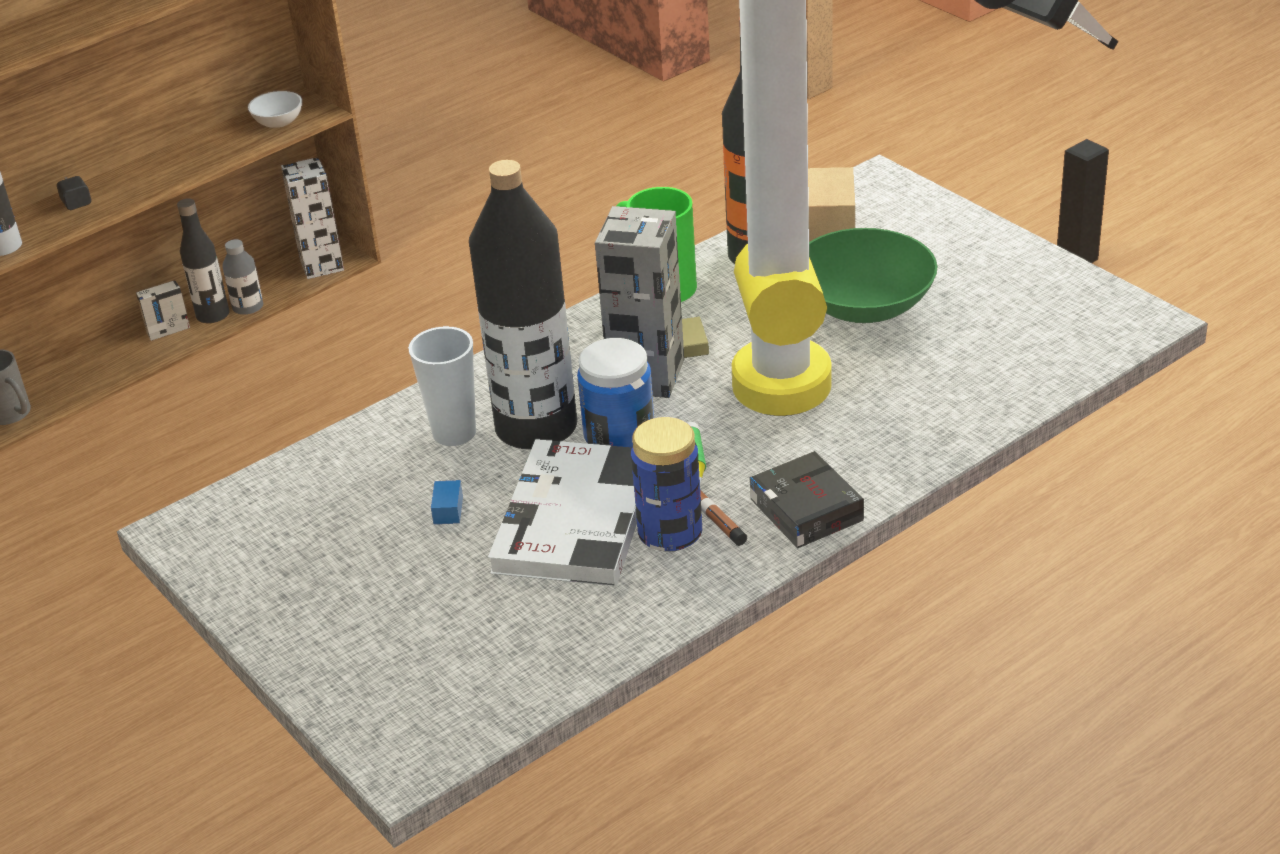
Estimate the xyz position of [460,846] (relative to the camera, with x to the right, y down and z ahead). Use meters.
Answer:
(-0.229, 0.535, 2.454)

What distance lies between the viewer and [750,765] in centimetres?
253.1

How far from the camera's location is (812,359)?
2032mm

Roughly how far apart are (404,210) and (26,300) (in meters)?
0.759

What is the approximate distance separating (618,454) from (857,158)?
6.323 ft

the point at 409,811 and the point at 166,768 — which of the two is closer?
the point at 409,811

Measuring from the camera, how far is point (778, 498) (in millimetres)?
1865

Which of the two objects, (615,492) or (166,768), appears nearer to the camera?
(615,492)

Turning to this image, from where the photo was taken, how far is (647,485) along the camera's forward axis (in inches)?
71.13

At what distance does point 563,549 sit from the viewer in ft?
6.033

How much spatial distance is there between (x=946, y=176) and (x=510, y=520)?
79.04 inches

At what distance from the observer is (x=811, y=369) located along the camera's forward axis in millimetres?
2018

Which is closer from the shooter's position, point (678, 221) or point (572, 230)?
point (678, 221)

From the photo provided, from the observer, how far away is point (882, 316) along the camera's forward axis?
2.094 m

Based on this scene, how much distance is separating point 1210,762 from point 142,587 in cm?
154.8

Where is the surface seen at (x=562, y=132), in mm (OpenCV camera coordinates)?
(-157, -597, 3896)

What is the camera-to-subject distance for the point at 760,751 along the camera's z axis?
2549 millimetres
